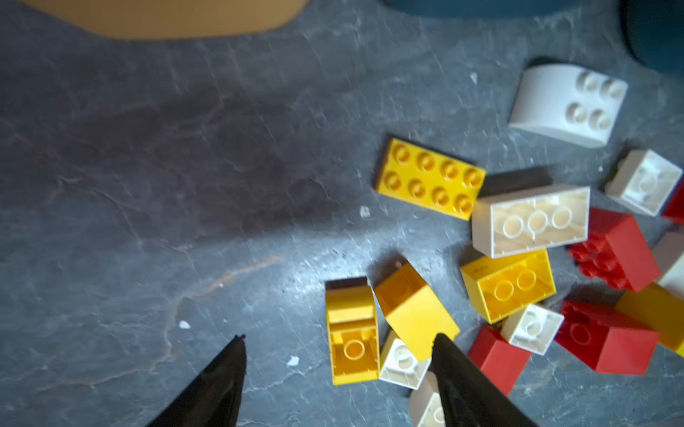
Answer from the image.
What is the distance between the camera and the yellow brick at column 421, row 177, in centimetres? 15.0 centimetres
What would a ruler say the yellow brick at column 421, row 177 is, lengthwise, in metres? 0.066 metres
